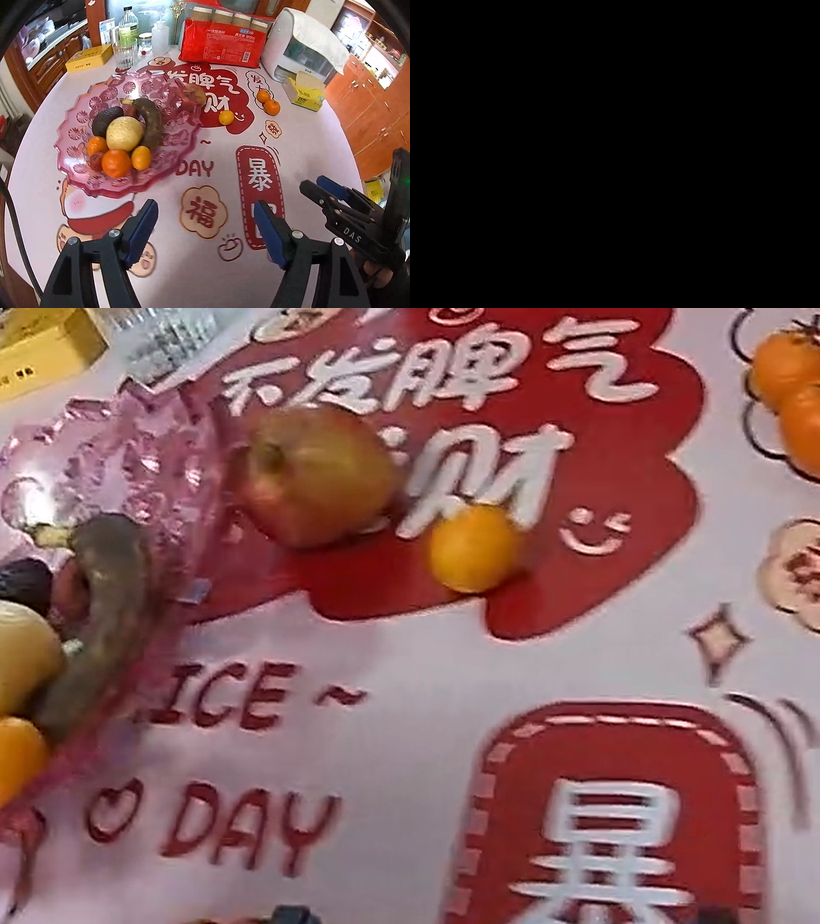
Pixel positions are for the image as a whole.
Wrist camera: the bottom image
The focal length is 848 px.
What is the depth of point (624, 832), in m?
0.25
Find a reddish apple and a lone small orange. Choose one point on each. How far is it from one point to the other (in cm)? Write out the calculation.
Reddish apple: at (319, 474), depth: about 32.7 cm
Lone small orange: at (473, 550), depth: about 30.7 cm
Difference in the image plane: about 7.2 cm
Depth difference = 32.7 - 30.7 = 2.0 cm
Straight-line distance = sqrt(difference in the image plane^2 + depth difference^2) = sqrt(7.2^2 + 2.0^2) = 7.5 cm
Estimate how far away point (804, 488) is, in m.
0.32
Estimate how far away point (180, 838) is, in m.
0.30
